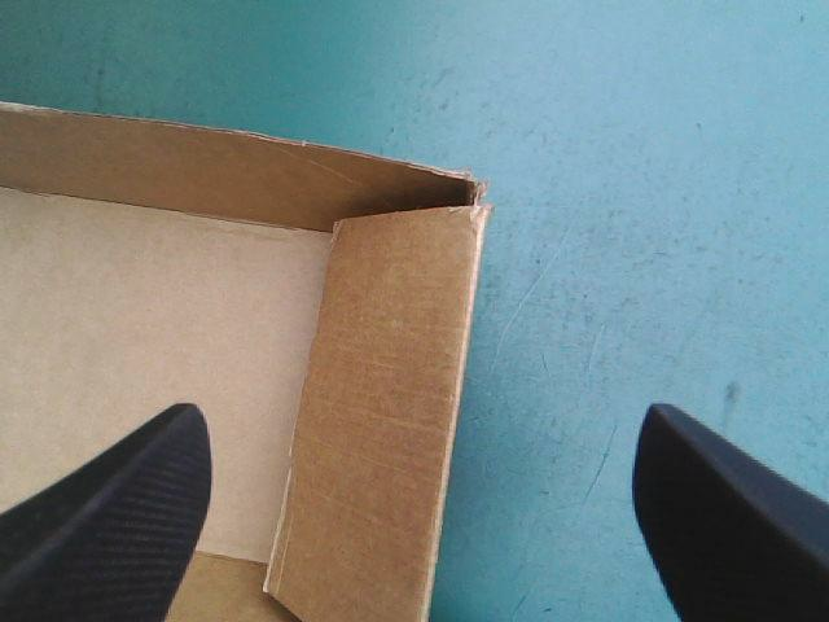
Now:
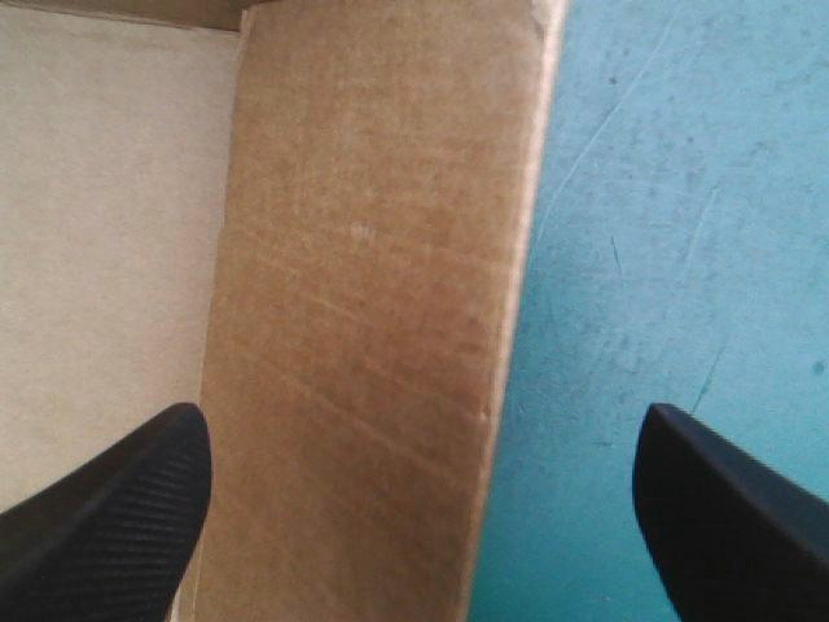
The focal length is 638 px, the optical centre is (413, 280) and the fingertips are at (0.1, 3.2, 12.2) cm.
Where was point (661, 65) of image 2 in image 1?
[565, 253]
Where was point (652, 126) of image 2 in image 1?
[562, 288]
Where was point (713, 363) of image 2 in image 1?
[610, 436]
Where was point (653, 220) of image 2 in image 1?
[566, 344]
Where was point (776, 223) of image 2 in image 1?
[641, 347]
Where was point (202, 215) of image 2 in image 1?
[292, 336]
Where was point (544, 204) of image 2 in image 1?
[500, 332]
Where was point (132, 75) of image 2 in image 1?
[257, 255]
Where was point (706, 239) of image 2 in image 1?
[599, 356]
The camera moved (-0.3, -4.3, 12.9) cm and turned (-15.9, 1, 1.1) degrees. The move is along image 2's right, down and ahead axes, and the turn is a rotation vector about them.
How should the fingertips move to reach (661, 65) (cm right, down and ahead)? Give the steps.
Match in image 1: (565, 253)
Lens distortion: small
Without the rotation = (565, 253) rotated by (15.9, -1, -1.1) degrees = (559, 66)
Parallax in x = 559 - 661 = -102 px
Pixels from centre = 559 - 413 = 146 px
Depth = (focal length * move right - pixels from centre * move ahead) / parallax = (638 * (-0.3) - 146 * 12.9) / (-102) = (-191.4 - 1883.4) / (-102) = -2074.8 / (-102) = 20.3 cm
Right of the camera = (x - centre x) * depth / focal length = (661 - 413) * 20.3 / 638 = 7.9 cm
Down from the camera = (y - centre y) * depth / focal length = (65 - 280) * 20.3 / 638 = -6.8 cm
From the fingertips = (right, down, depth) - fingertips = (7.9, -6.8, 20.3) - (0.1, 3.2, 12.2) = (7.8, -10.0, 8.1) cm
Is that point where the fingertips would close? no
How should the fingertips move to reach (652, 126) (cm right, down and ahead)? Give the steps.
Match in image 1: (562, 288)
Lens distortion: small
Without the rotation = (562, 288) rotated by (15.9, -1, -1.1) degrees = (554, 104)
Parallax in x = 554 - 652 = -98 px
Pixels from centre = 554 - 413 = 141 px
Depth = (focal length * move right - pixels from centre * move ahead) / parallax = (638 * (-0.3) - 141 * 12.9) / (-98) = (-191.4 - 1818.9) / (-98) = -2010.3 / (-98) = 20.5 cm
Right of the camera = (x - centre x) * depth / focal length = (652 - 413) * 20.5 / 638 = 7.7 cm
Down from the camera = (y - centre y) * depth / focal length = (126 - 280) * 20.5 / 638 = -4.9 cm
From the fingertips = (right, down, depth) - fingertips = (7.7, -4.9, 20.5) - (0.1, 3.2, 12.2) = (7.6, -8.1, 8.3) cm
Is that point where the fingertips would close? no
